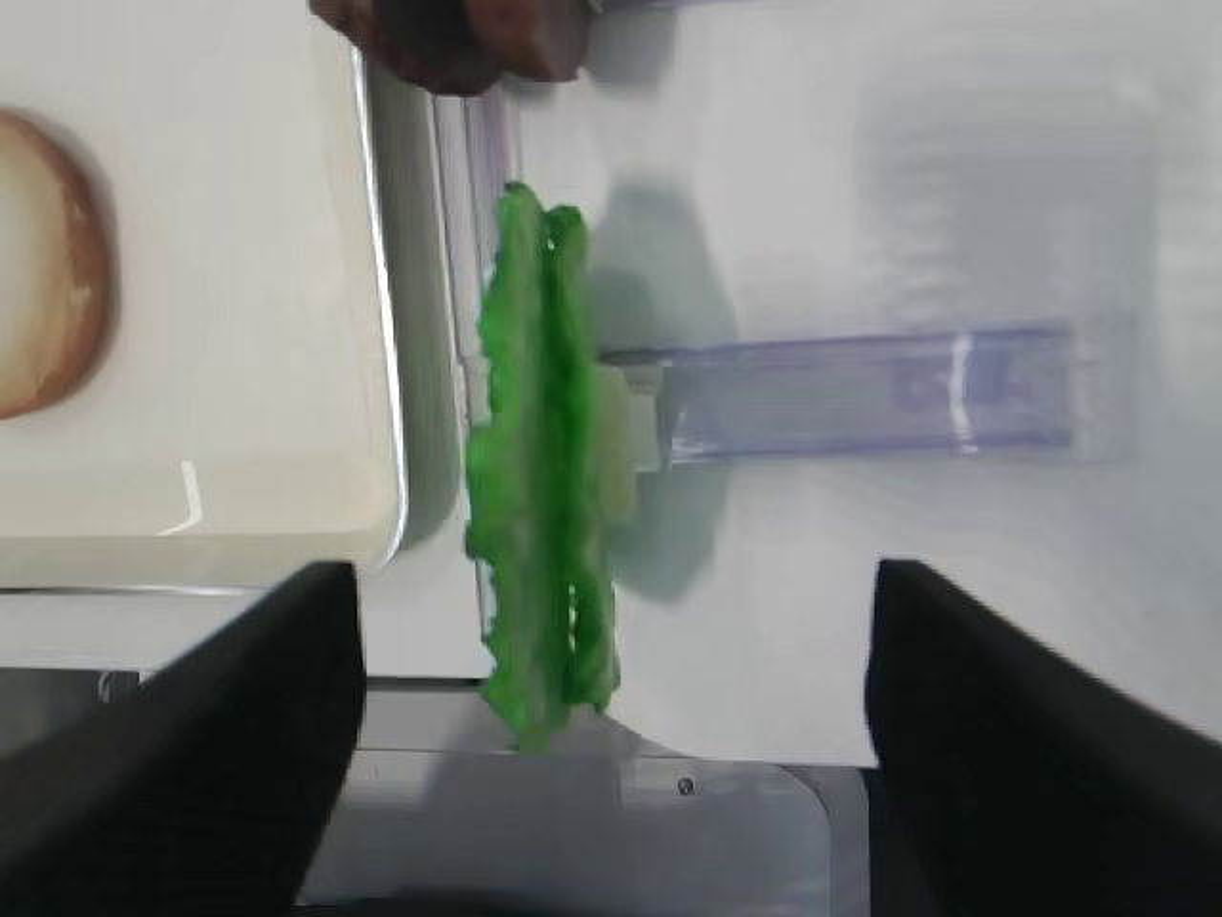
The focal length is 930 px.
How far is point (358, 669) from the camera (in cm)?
11.9
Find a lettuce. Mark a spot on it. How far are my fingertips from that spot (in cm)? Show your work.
Where the fingertips would meet: pixel (613, 620), depth ≈ 12.2 cm
Lettuce: pixel (543, 495), depth ≈ 17.0 cm
Forward = object depth − fingertip depth = 17.0 − 12.2 = 4.8 cm
Right of the fingertips ≈ -1.3 cm
Down from the fingertips ≈ -1.3 cm
Distance = √(forward² + right² + down²) = √(4.8² + (-1.3)² + (-1.3)²) = 5.1 cm
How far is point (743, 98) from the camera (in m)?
0.256
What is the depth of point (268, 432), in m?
0.295
